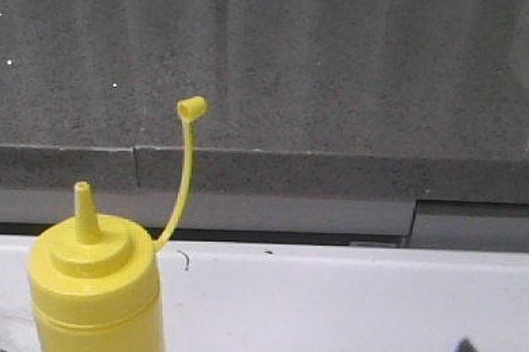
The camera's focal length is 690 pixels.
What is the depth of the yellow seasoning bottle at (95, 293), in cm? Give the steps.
Physical size ~ 6.0 cm
Endpoints: (31, 287), (160, 299)
Size in the image = sqrt((160 - 31)**2 + (299 - 287)**2) = 130 px
Depth = focal length * physical size / size in the image = 690 * 6.0 / 130 = 31.8 cm
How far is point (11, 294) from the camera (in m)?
0.540
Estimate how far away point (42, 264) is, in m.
0.312
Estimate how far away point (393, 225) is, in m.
0.569
